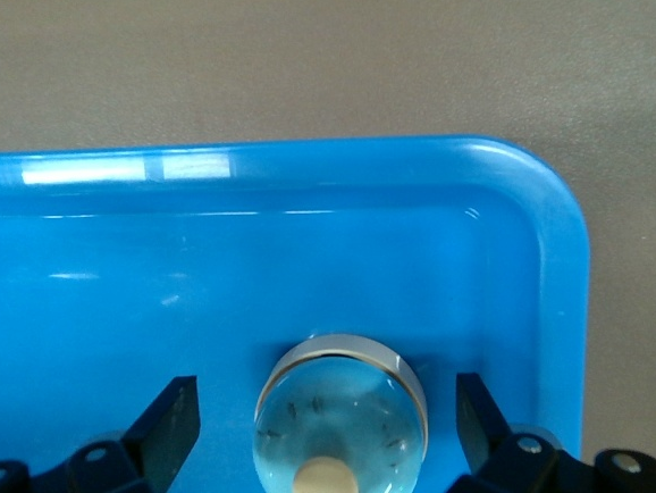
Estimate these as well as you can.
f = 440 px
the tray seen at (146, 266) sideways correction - 3 inches to the left
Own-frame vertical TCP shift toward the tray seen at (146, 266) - up
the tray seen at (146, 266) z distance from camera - 7 inches
